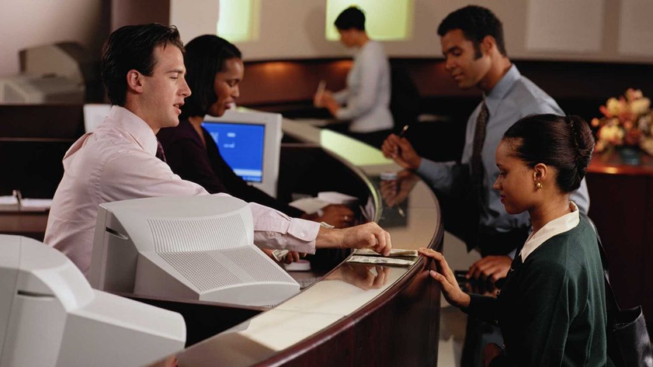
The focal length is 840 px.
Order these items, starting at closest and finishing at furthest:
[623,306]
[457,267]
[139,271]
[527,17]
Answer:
[139,271] < [457,267] < [623,306] < [527,17]

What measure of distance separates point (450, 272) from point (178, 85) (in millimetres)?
878

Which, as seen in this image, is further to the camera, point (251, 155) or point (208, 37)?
point (251, 155)

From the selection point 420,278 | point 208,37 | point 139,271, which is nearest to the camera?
point 139,271

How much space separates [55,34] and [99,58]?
42 centimetres

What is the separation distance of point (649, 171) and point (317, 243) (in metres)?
3.23

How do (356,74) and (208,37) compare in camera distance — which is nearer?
(208,37)

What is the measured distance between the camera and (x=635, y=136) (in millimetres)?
5055

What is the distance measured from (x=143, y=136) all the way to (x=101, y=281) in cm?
56

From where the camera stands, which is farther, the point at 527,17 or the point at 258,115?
the point at 527,17

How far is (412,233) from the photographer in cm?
246

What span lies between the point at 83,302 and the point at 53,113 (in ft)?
12.5

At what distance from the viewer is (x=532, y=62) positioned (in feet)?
31.0

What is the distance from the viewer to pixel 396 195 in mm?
3180

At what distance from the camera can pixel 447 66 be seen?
3561mm

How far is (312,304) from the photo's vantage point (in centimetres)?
165

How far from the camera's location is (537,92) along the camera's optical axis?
3.32 meters

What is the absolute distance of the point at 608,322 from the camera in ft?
6.58

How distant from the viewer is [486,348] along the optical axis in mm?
2031

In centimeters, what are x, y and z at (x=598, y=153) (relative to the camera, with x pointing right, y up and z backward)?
(173, 19, -534)

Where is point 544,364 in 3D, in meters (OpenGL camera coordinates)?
(0.46, -0.38, -1.75)

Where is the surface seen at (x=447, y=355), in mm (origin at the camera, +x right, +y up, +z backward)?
(415, -593, -2877)

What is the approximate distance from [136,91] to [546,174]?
3.48 feet
